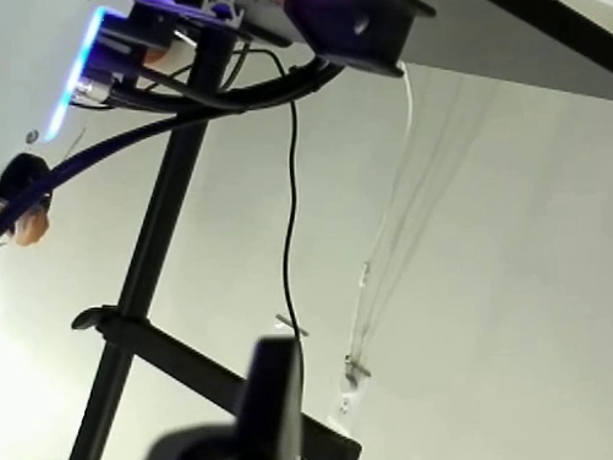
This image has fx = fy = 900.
In the comparison between pixel <612, 350> and pixel <271, 85>, the closer to the camera is pixel <271, 85>.
Pixel <271, 85> and pixel <612, 350> are 79 centimetres apart.
The photo places pixel <552, 426> at a depth of 131 centimetres.
